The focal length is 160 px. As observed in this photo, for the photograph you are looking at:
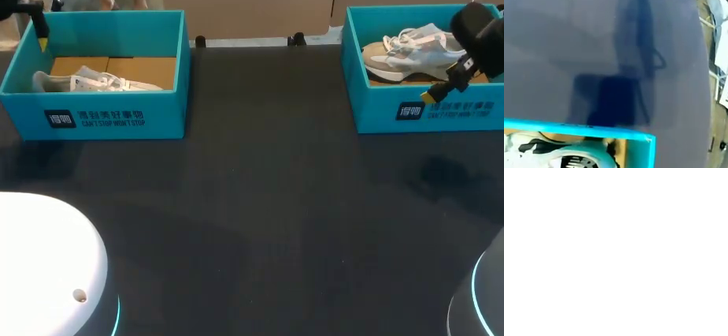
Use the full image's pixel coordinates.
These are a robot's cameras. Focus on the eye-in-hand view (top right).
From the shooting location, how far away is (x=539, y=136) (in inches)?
10.28

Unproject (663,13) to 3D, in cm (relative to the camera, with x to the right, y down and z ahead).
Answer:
(14.5, -22.2, 42.4)

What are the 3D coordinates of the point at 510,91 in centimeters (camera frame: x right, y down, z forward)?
(-25.0, 0.5, 30.9)

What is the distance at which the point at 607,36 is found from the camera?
0.374 m

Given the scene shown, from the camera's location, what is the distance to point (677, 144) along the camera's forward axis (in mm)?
334

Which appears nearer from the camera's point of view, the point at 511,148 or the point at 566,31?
the point at 511,148

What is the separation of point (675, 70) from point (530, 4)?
0.453 metres

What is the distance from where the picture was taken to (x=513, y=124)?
0.548 ft

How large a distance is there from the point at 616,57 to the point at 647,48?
8.5 cm

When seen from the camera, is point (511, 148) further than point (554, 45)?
No

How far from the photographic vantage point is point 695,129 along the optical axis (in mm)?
352

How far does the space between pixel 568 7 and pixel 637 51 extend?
0.226 m

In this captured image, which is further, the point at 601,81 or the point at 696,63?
the point at 696,63

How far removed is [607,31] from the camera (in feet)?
1.240

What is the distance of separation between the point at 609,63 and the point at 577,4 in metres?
0.207

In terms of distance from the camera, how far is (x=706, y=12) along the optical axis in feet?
4.968

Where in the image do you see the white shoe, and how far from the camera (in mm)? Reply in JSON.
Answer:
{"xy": [550, 163], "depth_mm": 195}

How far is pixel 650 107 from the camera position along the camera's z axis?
346 mm
